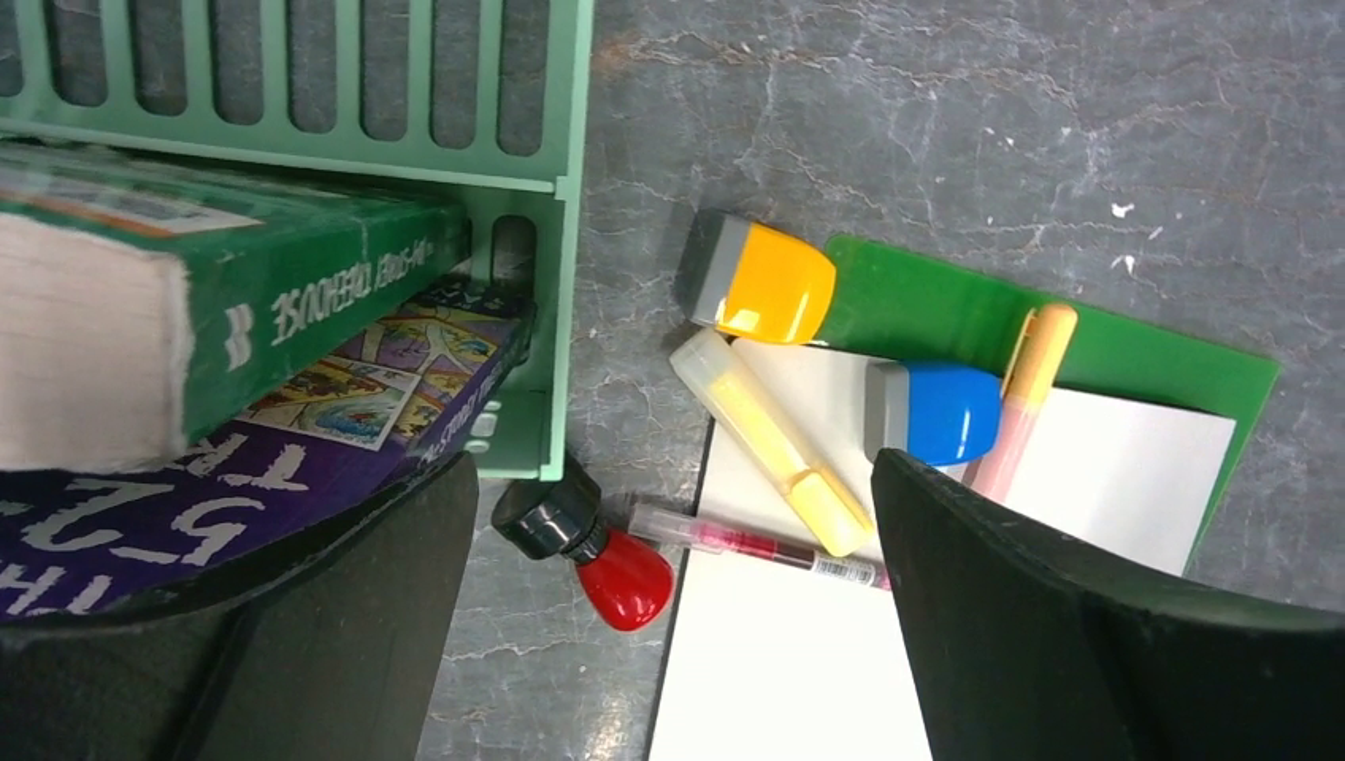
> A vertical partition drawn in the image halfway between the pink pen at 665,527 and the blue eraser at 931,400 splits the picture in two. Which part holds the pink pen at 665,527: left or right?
left
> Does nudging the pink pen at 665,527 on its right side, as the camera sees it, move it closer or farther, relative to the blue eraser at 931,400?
farther
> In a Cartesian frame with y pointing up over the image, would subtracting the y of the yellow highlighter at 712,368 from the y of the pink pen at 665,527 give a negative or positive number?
negative
